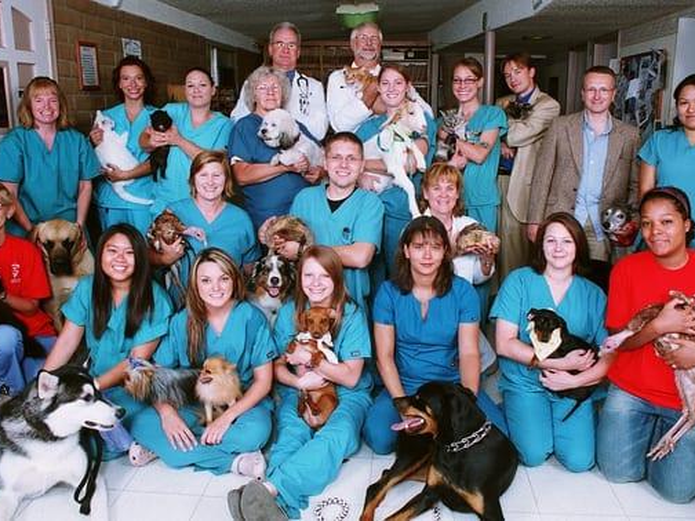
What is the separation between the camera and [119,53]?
4.85m

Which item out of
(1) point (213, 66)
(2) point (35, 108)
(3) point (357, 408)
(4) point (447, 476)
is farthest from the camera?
(1) point (213, 66)

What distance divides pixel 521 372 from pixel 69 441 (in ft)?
5.23

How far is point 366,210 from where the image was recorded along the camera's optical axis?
9.60 ft

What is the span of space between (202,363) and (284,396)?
356 millimetres

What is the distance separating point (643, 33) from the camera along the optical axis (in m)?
5.53

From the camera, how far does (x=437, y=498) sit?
226 centimetres

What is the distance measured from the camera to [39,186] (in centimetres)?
330

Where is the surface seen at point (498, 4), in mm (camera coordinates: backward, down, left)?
(-6173, -2223, -1313)

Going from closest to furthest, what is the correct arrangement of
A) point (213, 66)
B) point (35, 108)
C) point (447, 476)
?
point (447, 476)
point (35, 108)
point (213, 66)

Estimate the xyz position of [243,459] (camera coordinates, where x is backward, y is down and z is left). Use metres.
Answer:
(-2.51, 0.70, 0.37)

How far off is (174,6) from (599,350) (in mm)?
4664

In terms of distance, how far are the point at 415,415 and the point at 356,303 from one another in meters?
0.70

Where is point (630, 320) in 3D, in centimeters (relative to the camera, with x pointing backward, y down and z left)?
(-239, 20, -96)

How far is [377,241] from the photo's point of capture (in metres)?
2.95

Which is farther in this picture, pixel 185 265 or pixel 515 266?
pixel 515 266

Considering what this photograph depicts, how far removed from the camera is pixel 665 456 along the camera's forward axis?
235cm

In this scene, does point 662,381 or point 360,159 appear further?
point 360,159

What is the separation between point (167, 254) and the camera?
2.91m

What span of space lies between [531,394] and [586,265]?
53 cm

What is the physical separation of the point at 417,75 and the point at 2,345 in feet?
21.0

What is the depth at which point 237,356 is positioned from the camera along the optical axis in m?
2.66

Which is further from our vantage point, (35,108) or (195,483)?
(35,108)
